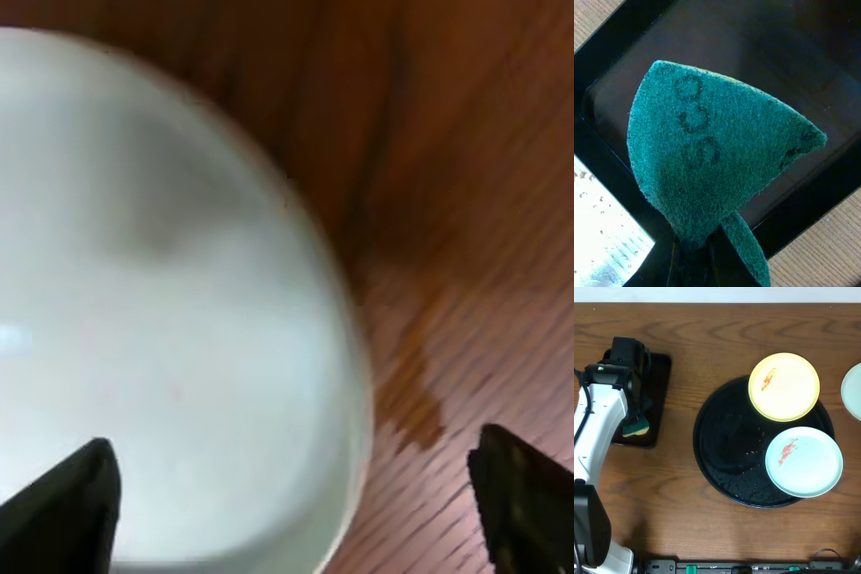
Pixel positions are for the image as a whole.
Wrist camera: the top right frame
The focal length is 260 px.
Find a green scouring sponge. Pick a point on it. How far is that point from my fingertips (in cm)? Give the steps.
Where the fingertips would meet: at (690, 235), depth ≈ 9.5 cm
Green scouring sponge: at (707, 151), depth ≈ 7.7 cm
Ahead = object depth - fingertip depth = 7.7 - 9.5 = -1.8 cm
Right of the fingertips ≈ 0.5 cm
Down from the fingertips ≈ -3.1 cm
Distance = √(ahead² + right² + down²) = √((-1.8)² + 0.5² + (-3.1)²) = 3.6 cm
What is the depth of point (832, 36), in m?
0.188
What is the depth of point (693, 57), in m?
0.199
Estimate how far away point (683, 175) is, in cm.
7.8
